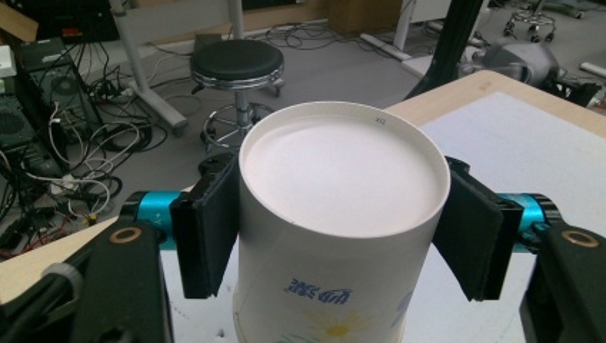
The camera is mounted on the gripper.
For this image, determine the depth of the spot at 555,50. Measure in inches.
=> 92.7 in
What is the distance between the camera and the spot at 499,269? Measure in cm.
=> 7.6 cm
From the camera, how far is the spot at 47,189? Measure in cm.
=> 110.6 cm
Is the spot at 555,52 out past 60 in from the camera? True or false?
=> true
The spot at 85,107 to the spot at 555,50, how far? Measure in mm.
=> 3097 mm
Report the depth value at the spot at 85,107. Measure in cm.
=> 125.9 cm
